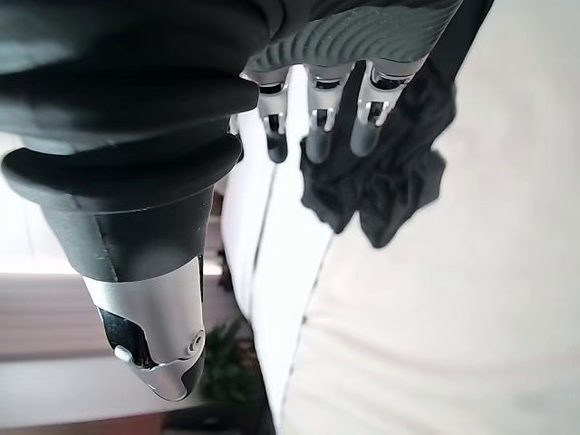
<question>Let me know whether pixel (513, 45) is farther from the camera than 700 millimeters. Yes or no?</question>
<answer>no</answer>
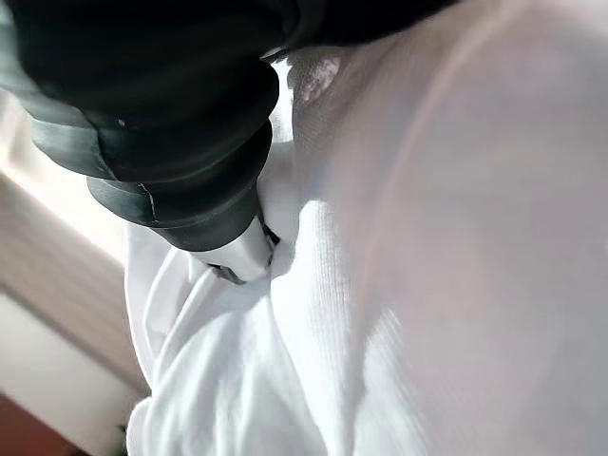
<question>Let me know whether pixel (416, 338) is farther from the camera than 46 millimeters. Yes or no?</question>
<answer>yes</answer>
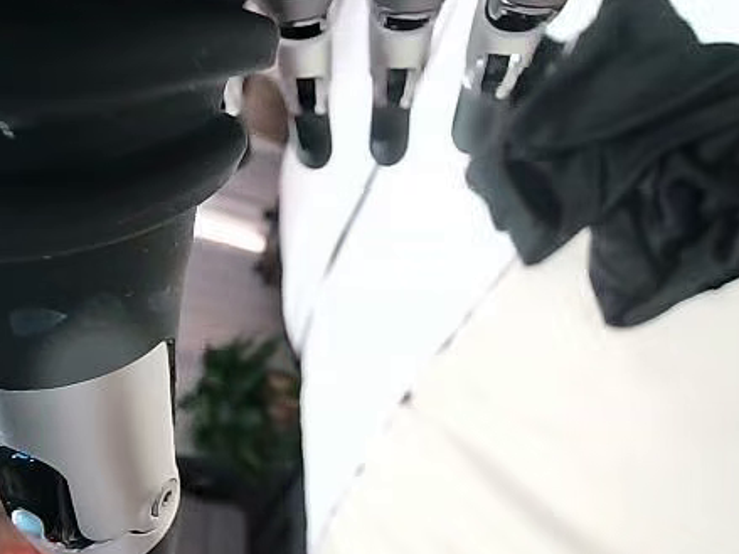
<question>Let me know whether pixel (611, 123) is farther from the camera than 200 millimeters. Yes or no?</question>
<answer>yes</answer>
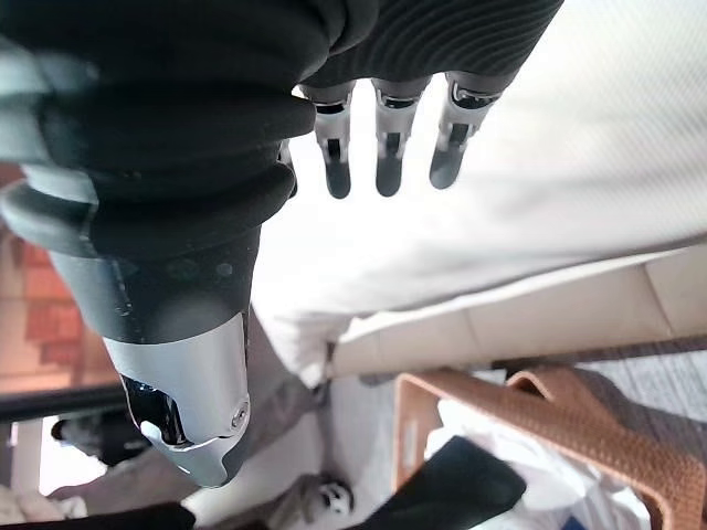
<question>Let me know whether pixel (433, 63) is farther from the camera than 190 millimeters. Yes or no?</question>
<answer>no</answer>
